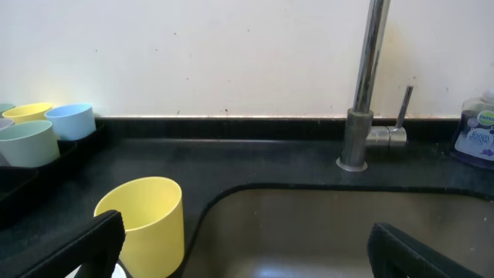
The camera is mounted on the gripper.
Query: What's the left-right separation from the fingertips to the soap bottle? Roughly is fine.
Result: 0.30 m to the right, roughly.
Query: Going 0.2 m along the direction the fingers point: short of the soap bottle still? Yes or no?
Result: yes
